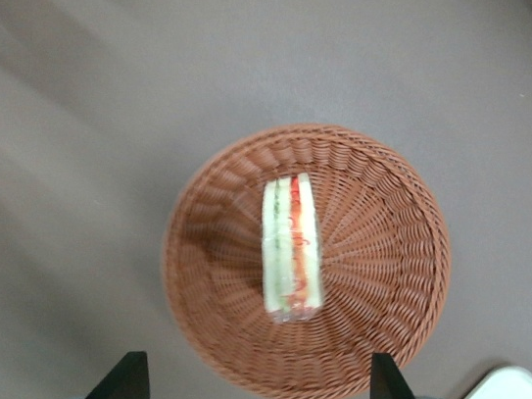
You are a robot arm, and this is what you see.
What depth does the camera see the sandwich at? about 34.4 cm
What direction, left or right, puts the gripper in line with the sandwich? right
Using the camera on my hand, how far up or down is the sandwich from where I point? 1.2 cm up
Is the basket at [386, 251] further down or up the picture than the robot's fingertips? up
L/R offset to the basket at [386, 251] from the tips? 12.1 cm to the right
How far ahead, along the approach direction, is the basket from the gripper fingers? about 26.3 cm
